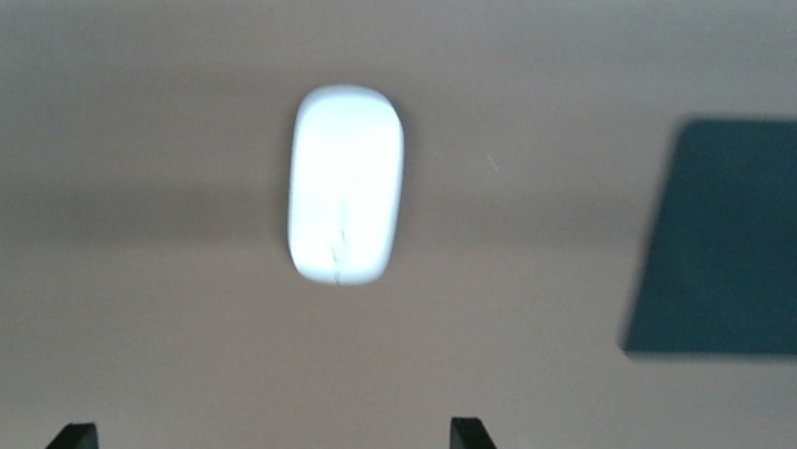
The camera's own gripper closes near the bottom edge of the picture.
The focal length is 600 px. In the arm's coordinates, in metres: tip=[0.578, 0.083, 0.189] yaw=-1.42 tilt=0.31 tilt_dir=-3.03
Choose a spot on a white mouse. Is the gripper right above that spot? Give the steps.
White mouse: pixel (346, 169)
Spot straight below the gripper: (299, 188)
Offset right in the image ≈ 0.026 m
Offset up in the image ≈ 0.010 m
Image right, in the arm's axes = (cos(yaw), sin(yaw)) = (cos(-1.42), sin(-1.42)) = (0.150, -0.989)
Image up, in the arm's axes = (-sin(yaw), cos(yaw)) = (0.989, 0.150)
Move = offset right · image right + offset up · image up = 0.026 · (0.150, -0.989) + 0.010 · (0.989, 0.150) = (0.014, -0.024) m
Goal = tip + move = (0.578, 0.083) + (0.014, -0.024) = (0.592, 0.059) m
Length of the move = √(0.014² + (-0.024)²) = 0.028 m
Lined up (within 0.02 m)? 0.028 ≥ 0.02, so no
